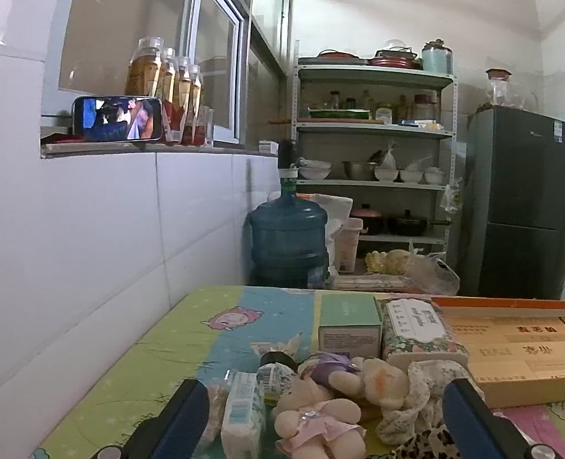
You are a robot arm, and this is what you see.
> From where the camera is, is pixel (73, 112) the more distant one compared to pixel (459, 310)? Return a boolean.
false
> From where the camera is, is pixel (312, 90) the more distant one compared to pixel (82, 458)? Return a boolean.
true
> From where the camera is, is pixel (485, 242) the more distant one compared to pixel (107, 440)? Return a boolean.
true
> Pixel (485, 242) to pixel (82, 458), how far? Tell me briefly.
Looks like 213.4 cm.
